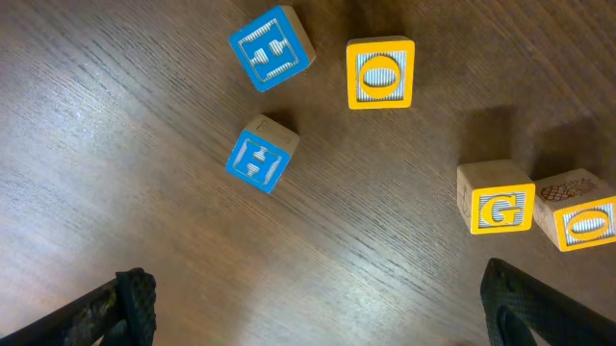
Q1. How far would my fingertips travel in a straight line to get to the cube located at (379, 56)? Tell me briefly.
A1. 10.3 centimeters in a straight line.

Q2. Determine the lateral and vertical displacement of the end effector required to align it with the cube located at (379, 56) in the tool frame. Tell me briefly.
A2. Shift 3.3 centimeters to the right and 5.8 centimeters up.

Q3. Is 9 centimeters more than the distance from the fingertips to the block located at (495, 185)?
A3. no

